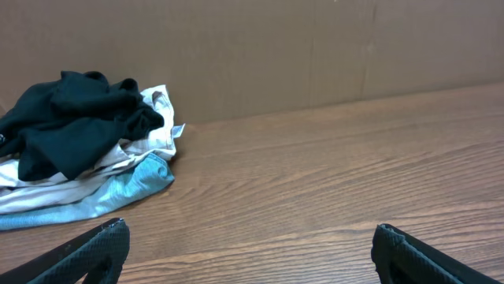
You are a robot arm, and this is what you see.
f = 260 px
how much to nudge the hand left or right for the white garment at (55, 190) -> About 0.262 m left, I think.
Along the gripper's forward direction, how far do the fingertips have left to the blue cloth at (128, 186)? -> 0.227 m forward.
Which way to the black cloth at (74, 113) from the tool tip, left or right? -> Left!
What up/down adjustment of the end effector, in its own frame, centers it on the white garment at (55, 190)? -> Move 0.133 m down.
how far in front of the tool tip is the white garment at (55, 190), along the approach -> About 0.203 m.
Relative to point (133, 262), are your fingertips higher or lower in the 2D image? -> The fingertips are higher in the 2D image.
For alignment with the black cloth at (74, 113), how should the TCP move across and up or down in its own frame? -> It's 0.243 m left and 0.045 m down in the gripper's frame.
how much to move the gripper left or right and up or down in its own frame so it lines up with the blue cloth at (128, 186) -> The sideways and vertical offset from the gripper's axis to the blue cloth at (128, 186) is 0.176 m left and 0.144 m down.
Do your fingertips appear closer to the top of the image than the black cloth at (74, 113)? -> No.
